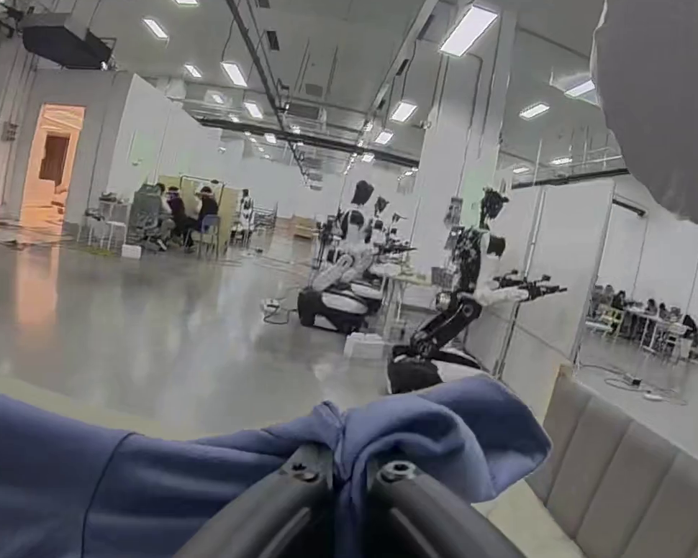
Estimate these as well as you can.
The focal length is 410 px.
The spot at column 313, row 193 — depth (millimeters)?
7907

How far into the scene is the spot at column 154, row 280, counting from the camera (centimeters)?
466.4

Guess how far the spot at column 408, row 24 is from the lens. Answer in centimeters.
653.5

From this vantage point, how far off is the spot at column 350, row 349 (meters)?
3.521

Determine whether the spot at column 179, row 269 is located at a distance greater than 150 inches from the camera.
Yes.

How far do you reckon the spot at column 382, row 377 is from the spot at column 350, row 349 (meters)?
0.447

